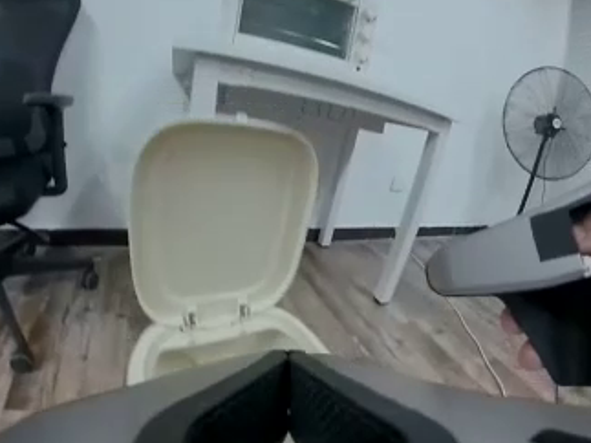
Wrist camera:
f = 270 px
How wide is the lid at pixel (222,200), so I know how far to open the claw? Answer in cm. 18.2 centimeters
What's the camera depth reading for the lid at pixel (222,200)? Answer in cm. 26.1 centimeters
